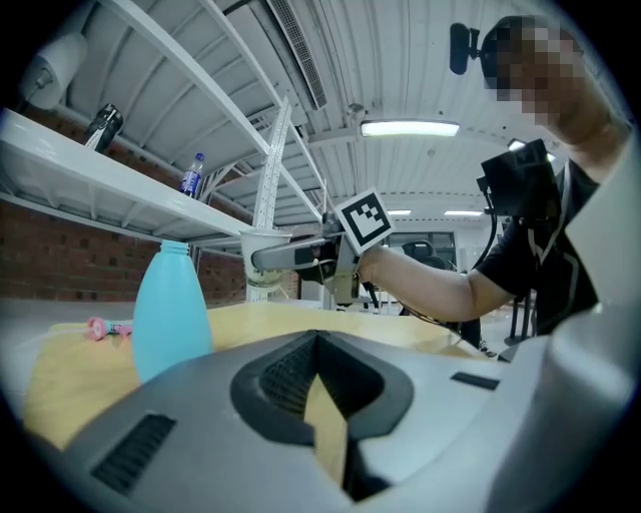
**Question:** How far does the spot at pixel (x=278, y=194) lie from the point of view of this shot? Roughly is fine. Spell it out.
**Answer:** One hundred five centimetres.

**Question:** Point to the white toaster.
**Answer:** Not found.

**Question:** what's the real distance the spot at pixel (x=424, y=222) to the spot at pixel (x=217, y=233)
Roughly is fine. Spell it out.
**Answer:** Five hundred sixty-three centimetres.

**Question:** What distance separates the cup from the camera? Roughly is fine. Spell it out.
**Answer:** Twenty-one centimetres.

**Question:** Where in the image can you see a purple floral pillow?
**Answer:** Not visible.

